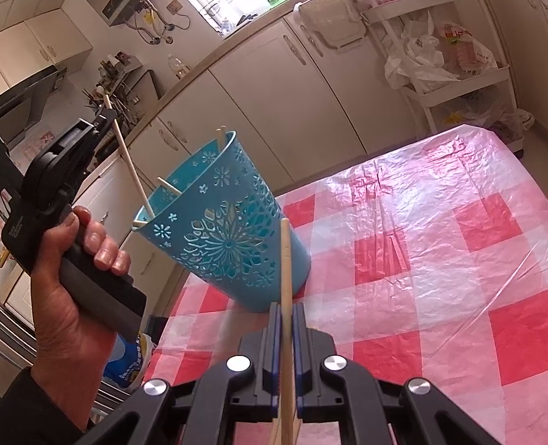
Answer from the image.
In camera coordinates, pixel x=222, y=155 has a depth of 196 millimetres.
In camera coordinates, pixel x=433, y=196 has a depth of 244 millimetres.
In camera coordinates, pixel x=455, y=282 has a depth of 170 millimetres.
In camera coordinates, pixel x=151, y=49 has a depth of 1364 millimetres.
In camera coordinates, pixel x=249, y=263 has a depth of 232 millimetres.
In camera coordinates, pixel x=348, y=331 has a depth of 202 millimetres.
